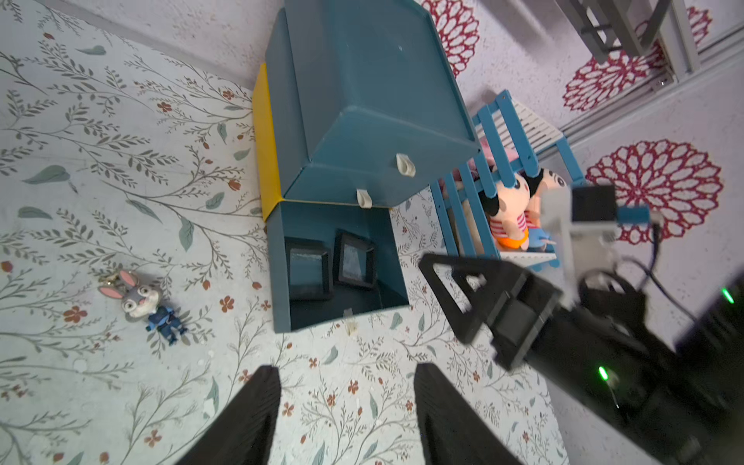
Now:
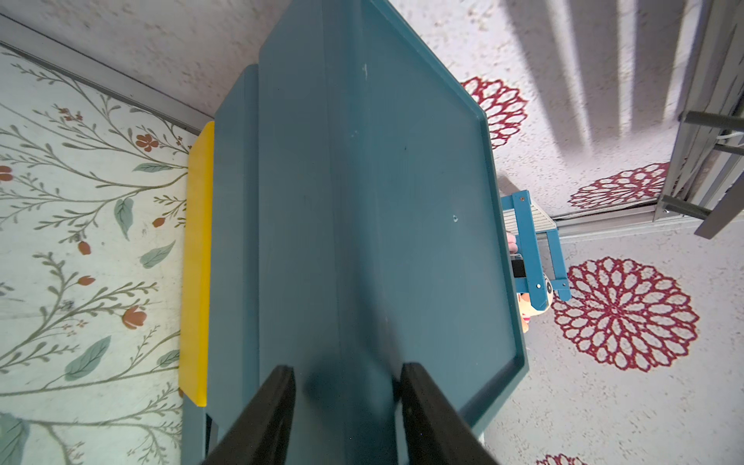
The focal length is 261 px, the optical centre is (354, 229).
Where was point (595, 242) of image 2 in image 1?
[606, 138]
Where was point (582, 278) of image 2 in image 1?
[601, 174]
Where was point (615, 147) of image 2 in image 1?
[570, 30]
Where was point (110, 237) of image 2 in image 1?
[217, 141]
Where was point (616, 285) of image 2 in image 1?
[634, 168]
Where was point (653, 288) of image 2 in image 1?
[670, 158]
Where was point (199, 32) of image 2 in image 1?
[249, 21]
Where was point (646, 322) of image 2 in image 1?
[671, 191]
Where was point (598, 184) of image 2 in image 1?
[580, 75]
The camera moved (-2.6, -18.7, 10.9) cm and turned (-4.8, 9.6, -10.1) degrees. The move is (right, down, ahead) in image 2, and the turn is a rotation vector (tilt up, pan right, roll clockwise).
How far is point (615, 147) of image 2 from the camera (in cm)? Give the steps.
Same point in image 1: (570, 30)
Lens distortion: small, but non-square pixels can throw off triangulation
Depth by eye ≈ 37.5 cm
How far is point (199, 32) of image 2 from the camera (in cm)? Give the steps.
Same point in image 1: (249, 21)
Lens distortion: small, but non-square pixels can throw off triangulation
Depth by eye ≈ 21.7 cm
